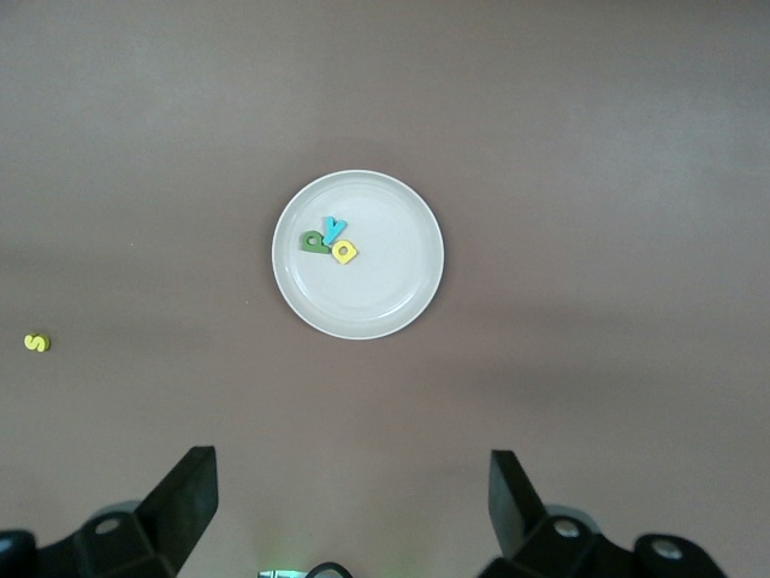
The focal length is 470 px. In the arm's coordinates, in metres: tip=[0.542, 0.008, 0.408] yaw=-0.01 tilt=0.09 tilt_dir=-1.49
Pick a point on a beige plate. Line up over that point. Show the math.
Beige plate: pixel (388, 278)
Going straight down, the gripper lands at: (372, 271)
Offset right in the picture ≈ 0.019 m
Offset up in the picture ≈ -0.009 m
Picture right, in the arm's axes = (cos(yaw), sin(yaw)) = (cos(-0.01), sin(-0.01)) = (1.000, -0.010)
Picture up, in the arm's axes = (-sin(yaw), cos(yaw)) = (0.010, 1.000)
Move = offset right × picture right + offset up × picture up = 0.019 × (1.000, -0.010) + (-0.009) × (0.010, 1.000) = (0.019, -0.009) m
Goal = tip + move = (0.542, 0.008) + (0.019, -0.009) = (0.561, -0.001) m
Distance to move = √(0.019² + (-0.009)²) = 0.021 m
Lined up to begin with (within 0.02 m)? 0.021 ≥ 0.02, so no
